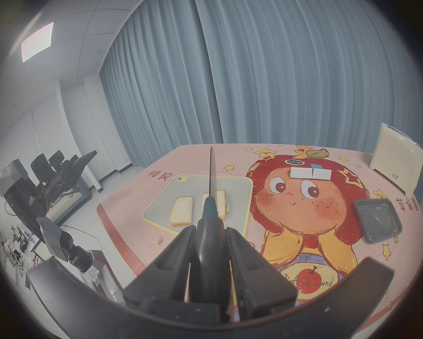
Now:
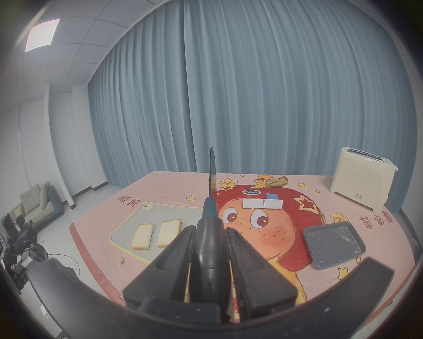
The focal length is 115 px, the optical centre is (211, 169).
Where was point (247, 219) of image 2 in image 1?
[298, 190]
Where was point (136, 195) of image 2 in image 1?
[166, 169]
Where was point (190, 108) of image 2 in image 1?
[213, 78]
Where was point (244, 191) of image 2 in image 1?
[286, 161]
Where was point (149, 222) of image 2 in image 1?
[188, 194]
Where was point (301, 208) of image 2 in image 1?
[347, 181]
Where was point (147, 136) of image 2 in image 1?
[169, 113]
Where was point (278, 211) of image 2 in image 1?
[326, 182]
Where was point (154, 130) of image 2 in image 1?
[176, 106]
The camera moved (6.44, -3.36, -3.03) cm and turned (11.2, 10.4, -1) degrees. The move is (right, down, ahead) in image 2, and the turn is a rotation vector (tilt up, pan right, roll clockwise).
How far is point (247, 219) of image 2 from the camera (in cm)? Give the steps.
In image 1: (298, 190)
Lens distortion: too large to triangulate
Estimated depth ≈ 28.0 cm
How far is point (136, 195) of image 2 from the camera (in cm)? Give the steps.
In image 1: (166, 169)
Lens distortion: too large to triangulate
Estimated depth ≈ 44.9 cm
